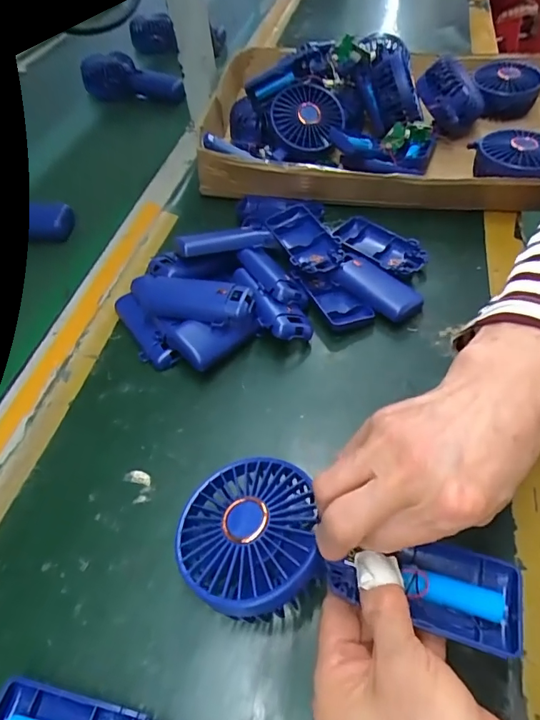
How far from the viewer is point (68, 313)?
42.5 cm

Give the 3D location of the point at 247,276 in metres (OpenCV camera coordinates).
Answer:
(-0.020, -0.076, 0.407)

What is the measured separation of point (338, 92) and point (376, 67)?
0.053m

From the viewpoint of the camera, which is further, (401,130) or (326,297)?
(401,130)

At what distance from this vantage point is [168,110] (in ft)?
2.538

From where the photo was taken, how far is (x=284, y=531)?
24.0 centimetres

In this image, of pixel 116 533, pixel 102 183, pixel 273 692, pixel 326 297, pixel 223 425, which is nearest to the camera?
pixel 273 692

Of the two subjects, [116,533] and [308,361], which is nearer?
[116,533]

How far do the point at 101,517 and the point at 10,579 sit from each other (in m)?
0.064

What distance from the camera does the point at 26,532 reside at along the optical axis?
0.304 metres

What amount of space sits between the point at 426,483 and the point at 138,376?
10.41 inches

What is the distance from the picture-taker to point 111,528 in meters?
0.303

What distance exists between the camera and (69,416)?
1.168 feet

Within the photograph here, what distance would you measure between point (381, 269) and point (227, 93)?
38.2cm

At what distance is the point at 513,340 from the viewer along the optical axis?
0.235 metres

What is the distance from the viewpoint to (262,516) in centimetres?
24.8

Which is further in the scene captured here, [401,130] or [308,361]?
[401,130]

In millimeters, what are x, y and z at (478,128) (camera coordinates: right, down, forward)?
(277, -308, 595)

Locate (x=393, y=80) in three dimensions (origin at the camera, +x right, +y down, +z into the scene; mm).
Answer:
(149, -339, 542)

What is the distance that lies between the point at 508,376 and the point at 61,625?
0.293m

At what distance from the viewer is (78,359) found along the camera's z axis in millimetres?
388

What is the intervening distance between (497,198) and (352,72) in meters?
0.262

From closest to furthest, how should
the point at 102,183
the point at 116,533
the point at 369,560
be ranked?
1. the point at 369,560
2. the point at 116,533
3. the point at 102,183
